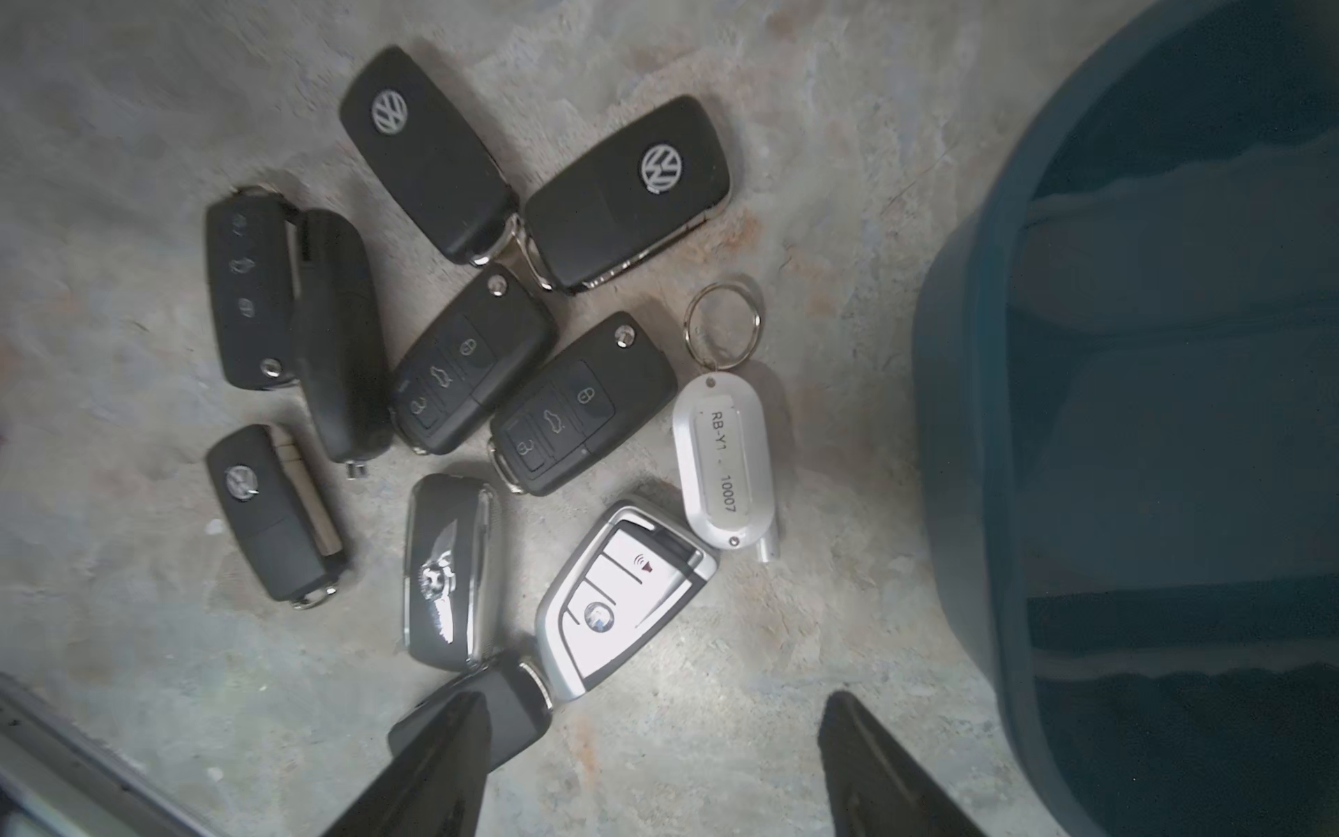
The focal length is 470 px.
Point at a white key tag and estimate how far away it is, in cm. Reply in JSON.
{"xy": [720, 465], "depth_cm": 15.4}
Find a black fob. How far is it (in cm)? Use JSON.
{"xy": [507, 706], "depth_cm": 17.6}
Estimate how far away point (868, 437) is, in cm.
15.7
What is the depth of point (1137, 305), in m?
0.138
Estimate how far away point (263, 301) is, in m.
0.173
